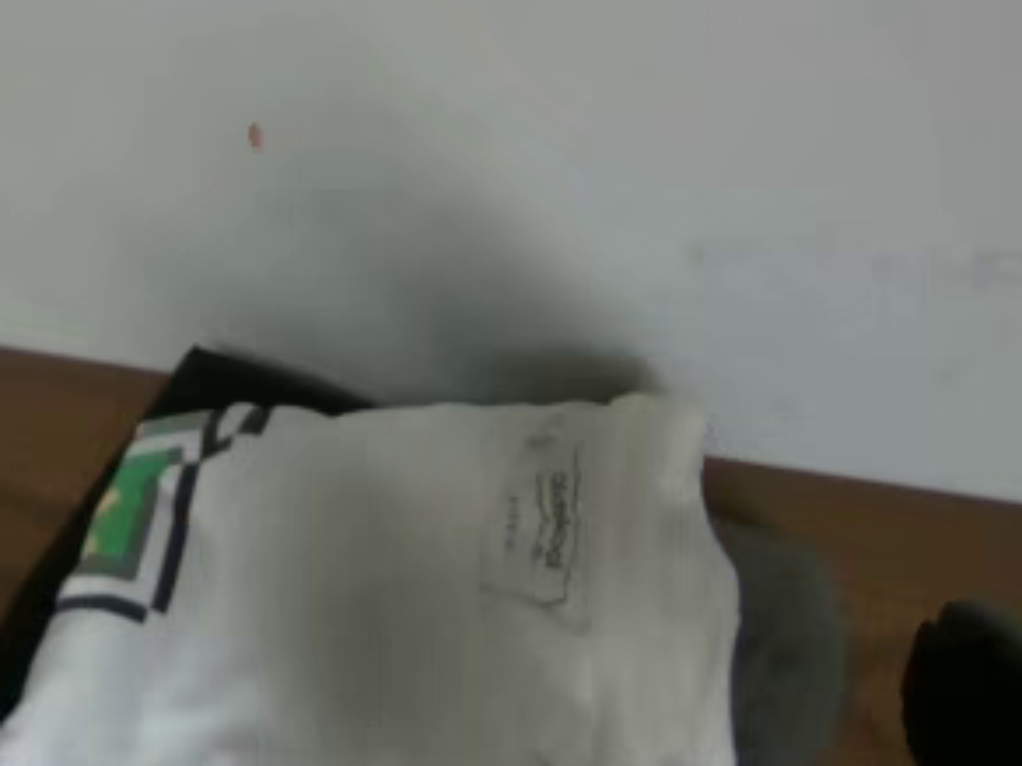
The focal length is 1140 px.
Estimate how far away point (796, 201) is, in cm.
41.5
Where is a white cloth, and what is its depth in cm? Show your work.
Location: (411, 697)
Edges: (43, 641), (733, 641)
Apparent span = 733 - 43 = 690 px
Physical span ≈ 21.5 cm
Distance = focal length * physical span / apparent span = 1140 * 21.5 / 690 = 35.5 cm
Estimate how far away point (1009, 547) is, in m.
0.508
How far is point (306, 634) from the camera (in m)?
0.360
